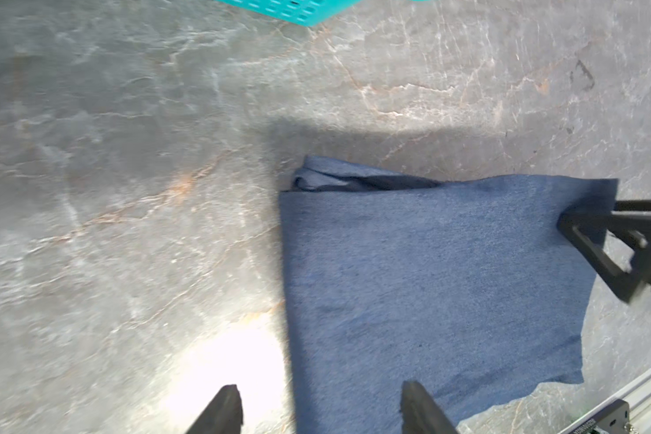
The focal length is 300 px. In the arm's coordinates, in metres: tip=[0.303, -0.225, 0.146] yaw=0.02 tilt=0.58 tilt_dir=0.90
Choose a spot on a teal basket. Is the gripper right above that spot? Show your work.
Teal basket: at (300, 0)
Spot straight below the gripper: (239, 303)
Offset right in the image: about 0.030 m
Offset up in the image: about 0.178 m
Image right, in the arm's axes = (cos(yaw), sin(yaw)) = (cos(0.02), sin(0.02)) = (1.000, 0.020)
Image up, in the arm's axes = (-sin(yaw), cos(yaw)) = (-0.020, 1.000)
Move = offset right * image right + offset up * image up = 0.030 * (1.000, 0.020) + 0.178 * (-0.020, 1.000) = (0.026, 0.179) m
New position = tip + move = (0.303, -0.225) + (0.026, 0.179) = (0.329, -0.046) m
Length of the move = sqrt(0.026^2 + 0.179^2) = 0.181 m
Lined up (within 0.02 m)? 0.181 >= 0.02, so no
